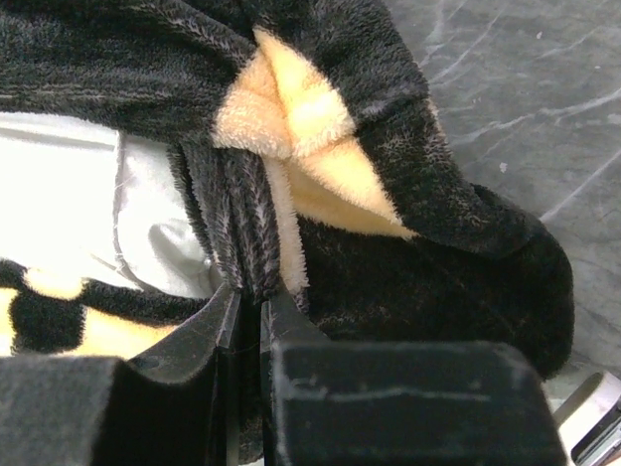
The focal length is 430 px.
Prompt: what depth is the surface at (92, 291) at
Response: Depth: 13.9 cm.

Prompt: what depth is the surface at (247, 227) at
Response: Depth: 11.9 cm.

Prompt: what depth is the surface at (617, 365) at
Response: Depth: 21.2 cm.

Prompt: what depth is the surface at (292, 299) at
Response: Depth: 11.8 cm.

